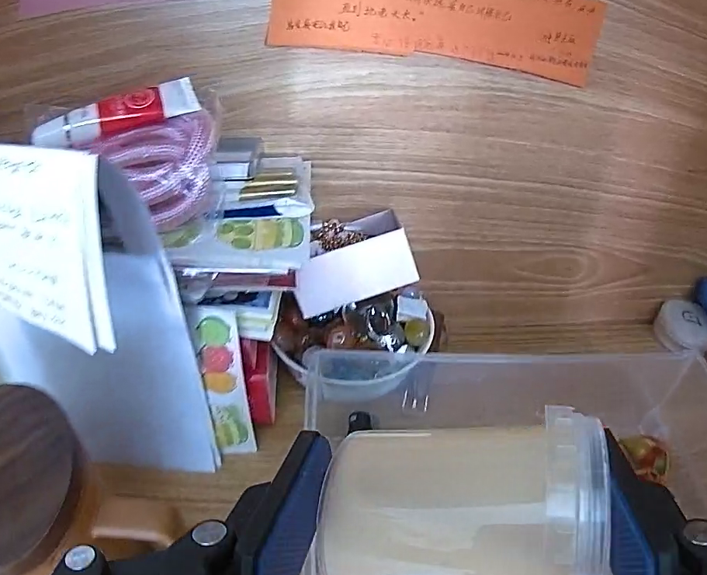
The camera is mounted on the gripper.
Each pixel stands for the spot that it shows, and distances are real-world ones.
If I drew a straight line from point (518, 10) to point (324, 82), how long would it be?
12.8 cm
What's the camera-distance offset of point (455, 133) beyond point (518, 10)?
5.3 cm
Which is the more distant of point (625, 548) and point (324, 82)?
point (324, 82)
